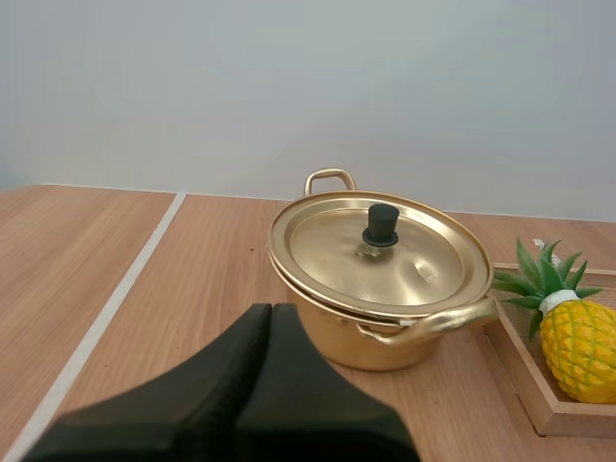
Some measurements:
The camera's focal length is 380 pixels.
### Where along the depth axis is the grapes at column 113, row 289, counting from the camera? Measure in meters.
Can't see any grapes.

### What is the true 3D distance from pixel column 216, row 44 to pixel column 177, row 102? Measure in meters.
0.080 m.

